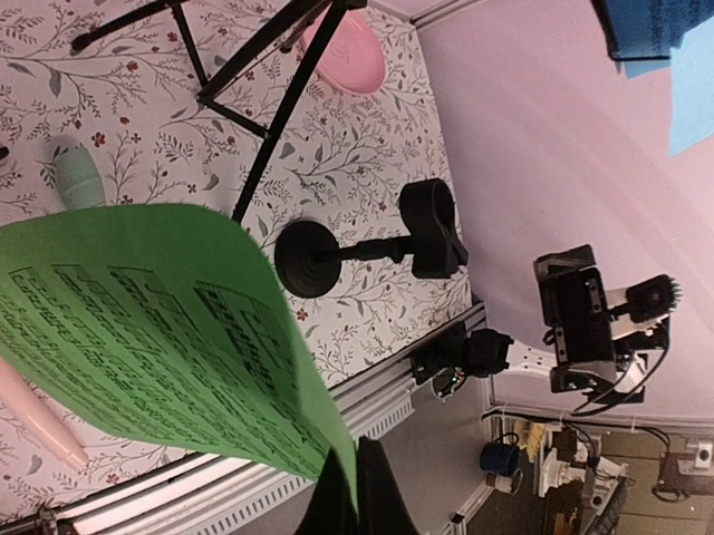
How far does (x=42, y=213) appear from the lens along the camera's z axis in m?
0.298

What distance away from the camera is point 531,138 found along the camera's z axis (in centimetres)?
73.5

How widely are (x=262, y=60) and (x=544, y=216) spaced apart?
639 millimetres

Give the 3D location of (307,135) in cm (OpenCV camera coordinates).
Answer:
(-7.1, -19.4, 55.4)

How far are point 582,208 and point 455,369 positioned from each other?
1.444 ft

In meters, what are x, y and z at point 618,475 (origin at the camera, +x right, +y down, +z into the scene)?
(0.611, 0.491, 0.636)

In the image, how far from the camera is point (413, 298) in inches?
27.79

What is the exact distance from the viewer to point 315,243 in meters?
0.533

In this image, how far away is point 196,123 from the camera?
0.429 meters

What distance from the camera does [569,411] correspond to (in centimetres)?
76.8

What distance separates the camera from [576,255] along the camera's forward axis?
31.4cm

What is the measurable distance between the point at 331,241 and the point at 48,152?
394 mm

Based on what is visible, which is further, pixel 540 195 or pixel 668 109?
pixel 540 195

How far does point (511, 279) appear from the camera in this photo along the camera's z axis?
33.07 inches

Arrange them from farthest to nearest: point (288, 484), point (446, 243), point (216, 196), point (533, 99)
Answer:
1. point (533, 99)
2. point (288, 484)
3. point (216, 196)
4. point (446, 243)

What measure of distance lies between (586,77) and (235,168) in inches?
27.41

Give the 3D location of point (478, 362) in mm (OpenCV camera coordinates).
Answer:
(221, 178, 639)

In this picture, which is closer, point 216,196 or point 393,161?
point 216,196

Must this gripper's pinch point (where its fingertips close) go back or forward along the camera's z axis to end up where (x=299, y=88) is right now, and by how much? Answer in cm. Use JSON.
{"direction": "forward", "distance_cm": 21.0}

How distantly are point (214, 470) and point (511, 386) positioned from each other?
0.745 meters

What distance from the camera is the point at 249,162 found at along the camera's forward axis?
1.580 feet

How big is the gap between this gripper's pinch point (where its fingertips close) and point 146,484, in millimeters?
399

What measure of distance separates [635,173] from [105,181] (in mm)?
867

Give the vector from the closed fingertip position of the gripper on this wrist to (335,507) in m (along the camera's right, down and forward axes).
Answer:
(-0.004, -0.005, -0.032)

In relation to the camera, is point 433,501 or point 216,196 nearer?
point 216,196

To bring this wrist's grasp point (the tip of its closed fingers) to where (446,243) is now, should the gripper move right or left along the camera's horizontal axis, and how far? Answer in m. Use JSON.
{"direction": "right", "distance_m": 0.090}

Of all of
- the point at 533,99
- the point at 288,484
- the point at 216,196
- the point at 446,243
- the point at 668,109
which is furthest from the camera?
the point at 533,99
